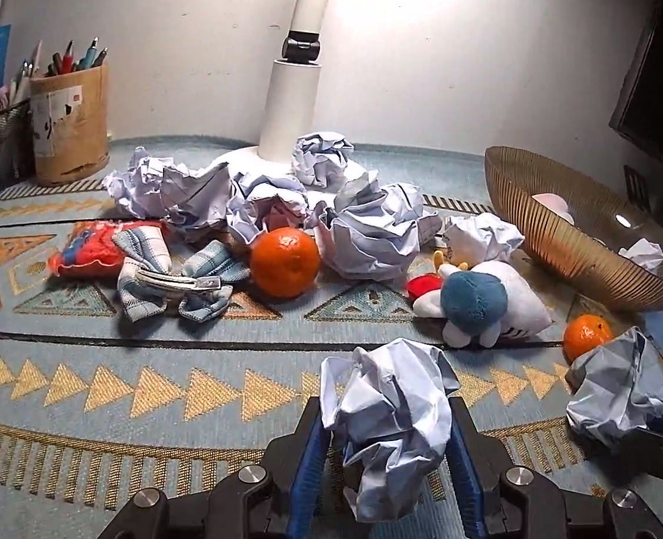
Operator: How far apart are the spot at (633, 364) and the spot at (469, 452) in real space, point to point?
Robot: Best guess: 13.0 cm.
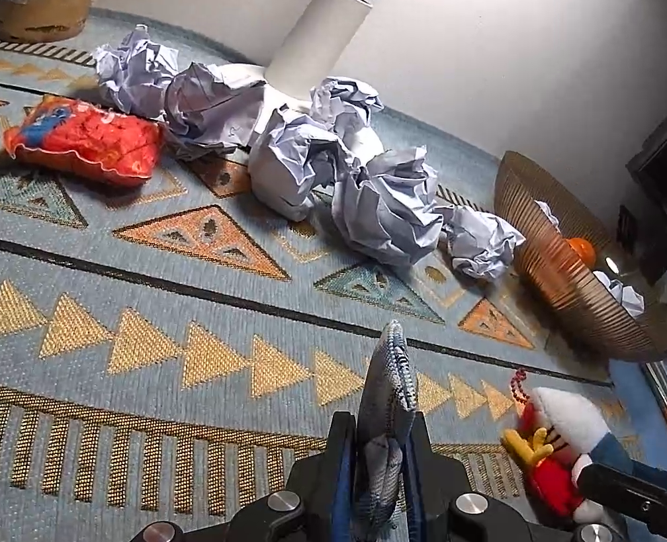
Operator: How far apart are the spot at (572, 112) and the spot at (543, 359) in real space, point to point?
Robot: Best guess: 34.6 cm.
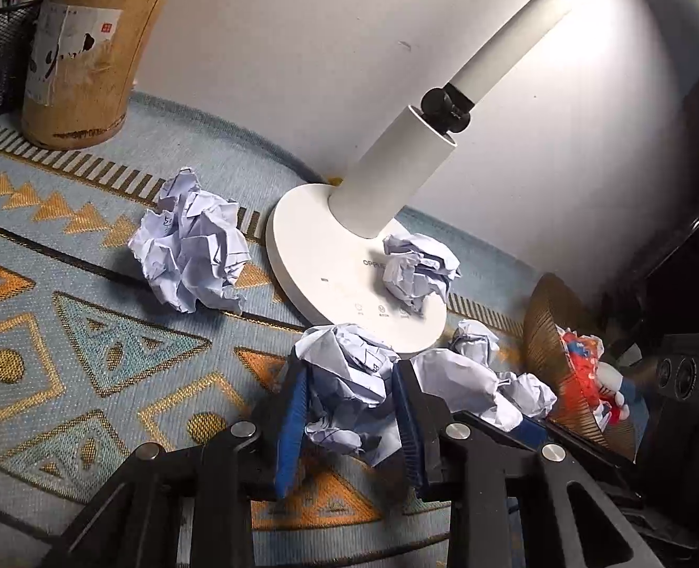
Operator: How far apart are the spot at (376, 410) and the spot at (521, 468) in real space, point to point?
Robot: Best guess: 6.1 cm.
